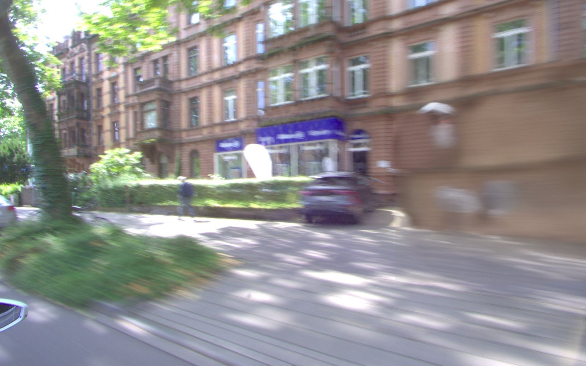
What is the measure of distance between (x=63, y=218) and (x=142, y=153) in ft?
66.3

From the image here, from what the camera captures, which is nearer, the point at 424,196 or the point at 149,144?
the point at 424,196

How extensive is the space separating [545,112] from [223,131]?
17.5 meters

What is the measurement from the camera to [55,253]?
196 inches

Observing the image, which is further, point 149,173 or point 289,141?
point 149,173

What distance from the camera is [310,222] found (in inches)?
406

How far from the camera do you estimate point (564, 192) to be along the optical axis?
7090 millimetres

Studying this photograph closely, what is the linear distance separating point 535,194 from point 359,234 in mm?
4352

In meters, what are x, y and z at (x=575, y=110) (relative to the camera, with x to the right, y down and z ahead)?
(10.68, -2.84, 11.36)

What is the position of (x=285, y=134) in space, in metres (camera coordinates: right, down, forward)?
(-0.41, -2.86, 16.36)

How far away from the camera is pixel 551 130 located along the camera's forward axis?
38.9 feet

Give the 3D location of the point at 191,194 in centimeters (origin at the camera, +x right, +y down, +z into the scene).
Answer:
(-418, 23, 1227)

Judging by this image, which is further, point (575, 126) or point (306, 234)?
point (575, 126)

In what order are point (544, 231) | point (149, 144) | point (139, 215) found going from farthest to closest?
1. point (149, 144)
2. point (139, 215)
3. point (544, 231)

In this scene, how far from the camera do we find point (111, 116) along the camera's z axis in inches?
1113

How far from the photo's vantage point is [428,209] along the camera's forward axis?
12891 millimetres

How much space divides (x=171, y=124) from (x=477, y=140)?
20.7 m

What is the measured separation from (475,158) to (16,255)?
1598 centimetres

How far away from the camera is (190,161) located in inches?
905

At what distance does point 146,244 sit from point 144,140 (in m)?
20.4

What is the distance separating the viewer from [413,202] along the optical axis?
1517 centimetres

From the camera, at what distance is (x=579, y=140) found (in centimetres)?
1129

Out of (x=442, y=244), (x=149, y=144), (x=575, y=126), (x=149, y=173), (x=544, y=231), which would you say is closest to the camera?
(x=442, y=244)
